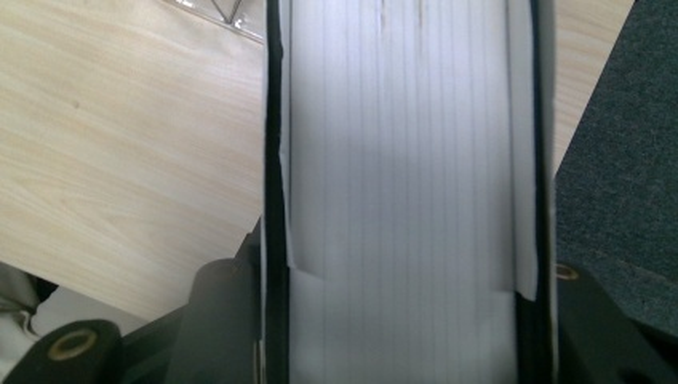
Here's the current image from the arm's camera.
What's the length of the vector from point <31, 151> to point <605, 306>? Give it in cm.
39.1 cm.
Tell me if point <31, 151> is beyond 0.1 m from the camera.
Yes.
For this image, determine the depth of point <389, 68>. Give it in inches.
2.6 in.
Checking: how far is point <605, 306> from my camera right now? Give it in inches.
2.5 in.
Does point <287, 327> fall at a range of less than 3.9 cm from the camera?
No.
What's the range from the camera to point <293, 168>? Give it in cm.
6.7 cm.
